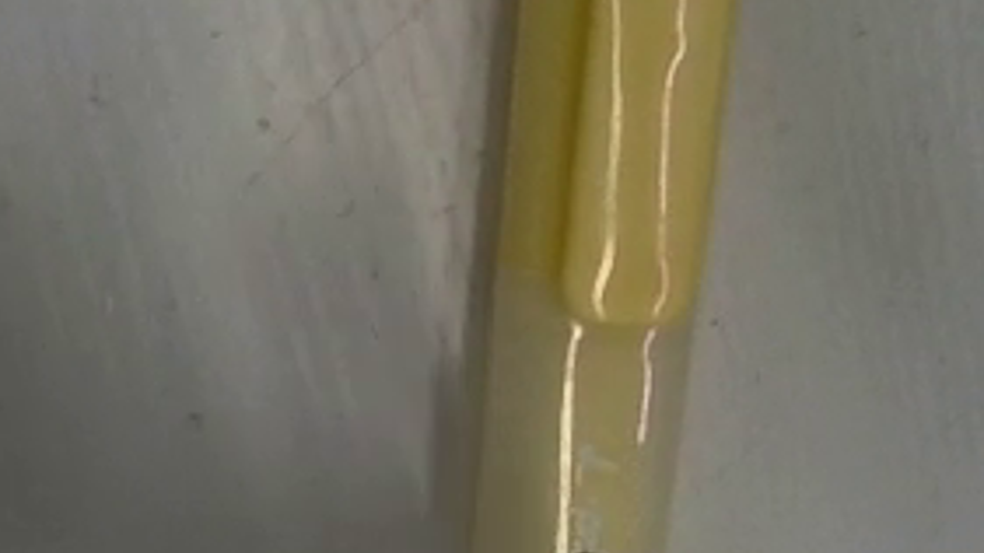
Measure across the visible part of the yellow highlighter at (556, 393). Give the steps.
Physical size ≈ 2.3 cm
Opposite edges: (484, 385), (679, 407)
Apparent size = √((679 - 484)² + (407 - 385)²) = 196 px
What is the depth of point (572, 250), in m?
0.150
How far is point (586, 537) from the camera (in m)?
0.160
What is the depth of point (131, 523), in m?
0.166
